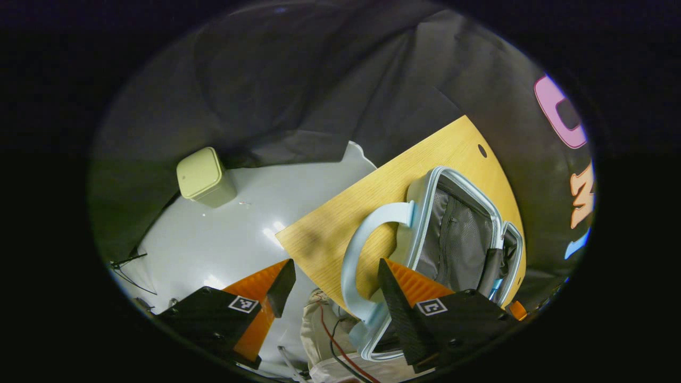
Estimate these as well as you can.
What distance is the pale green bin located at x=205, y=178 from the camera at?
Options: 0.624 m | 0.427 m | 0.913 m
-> 0.427 m
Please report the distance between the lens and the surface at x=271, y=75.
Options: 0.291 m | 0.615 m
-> 0.291 m
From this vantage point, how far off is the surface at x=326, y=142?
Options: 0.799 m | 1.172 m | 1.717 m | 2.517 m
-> 0.799 m
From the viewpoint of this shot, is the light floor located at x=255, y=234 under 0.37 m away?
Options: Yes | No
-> No
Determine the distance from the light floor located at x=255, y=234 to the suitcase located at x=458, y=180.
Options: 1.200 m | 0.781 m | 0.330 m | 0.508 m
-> 0.781 m
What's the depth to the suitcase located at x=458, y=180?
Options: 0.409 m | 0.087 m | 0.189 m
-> 0.189 m
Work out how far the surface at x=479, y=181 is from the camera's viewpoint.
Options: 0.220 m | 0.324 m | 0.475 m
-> 0.324 m
